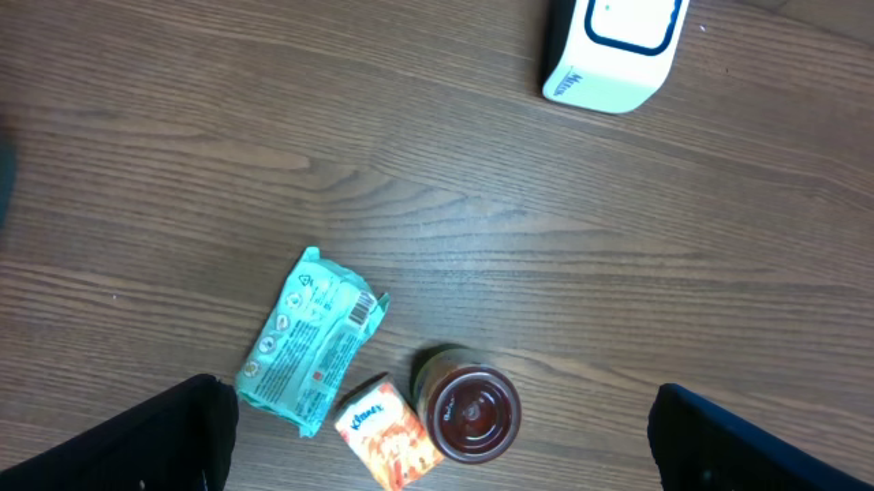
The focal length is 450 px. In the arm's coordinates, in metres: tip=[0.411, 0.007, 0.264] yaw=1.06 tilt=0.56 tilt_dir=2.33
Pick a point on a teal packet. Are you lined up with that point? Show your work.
Teal packet: at (329, 313)
Going straight down, the gripper lands at: (376, 314)
Offset right in the picture ≈ -0.036 m
Offset up in the picture ≈ 0.001 m
Picture right, in the arm's axes = (cos(yaw), sin(yaw)) = (cos(1.06), sin(1.06)) = (0.489, 0.872)
Picture up, in the arm's axes = (-sin(yaw), cos(yaw)) = (-0.872, 0.489)
Move = offset right × picture right + offset up × picture up = -0.036 × (0.489, 0.872) + 0.001 × (-0.872, 0.489) = (-0.018, -0.031) m
New position = tip + move = (0.411, 0.007) + (-0.018, -0.031) = (0.393, -0.024) m
Distance to move = √((-0.018)² + (-0.031)²) = 0.036 m
Lined up (within 0.02 m)? 0.036 ≥ 0.02, so no
